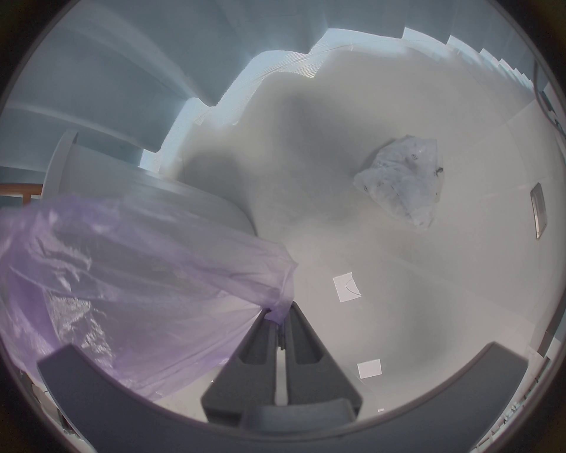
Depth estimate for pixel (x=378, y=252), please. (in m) Approx. 0.194m
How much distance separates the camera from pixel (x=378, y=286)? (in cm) Approx. 19.2cm
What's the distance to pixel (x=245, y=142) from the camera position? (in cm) Approx. 26.7cm
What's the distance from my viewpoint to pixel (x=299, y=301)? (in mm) Approx. 229mm
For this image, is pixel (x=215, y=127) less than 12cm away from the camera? No
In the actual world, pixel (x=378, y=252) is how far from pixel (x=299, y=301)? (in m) Approx. 0.142m
